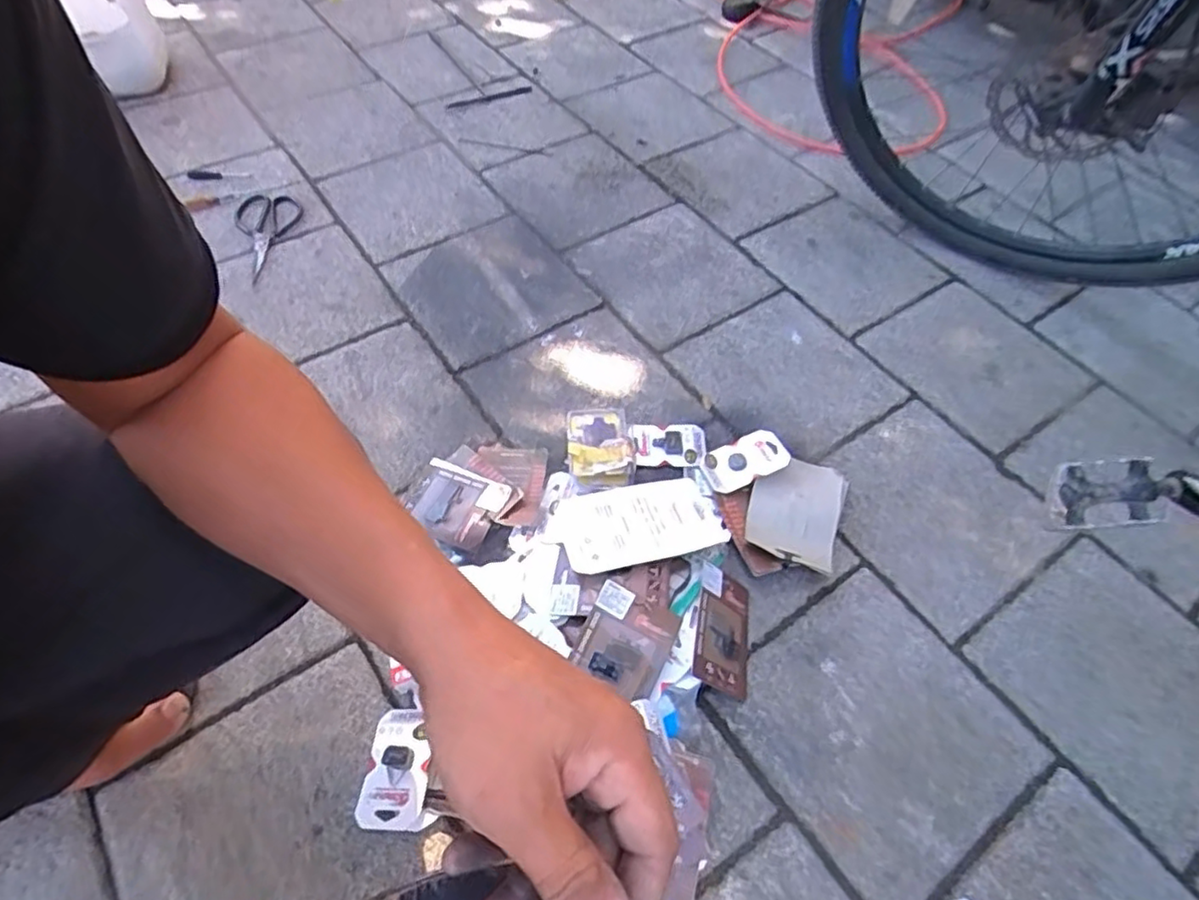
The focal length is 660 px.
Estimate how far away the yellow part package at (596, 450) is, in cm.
79.2
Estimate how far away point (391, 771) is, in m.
0.585
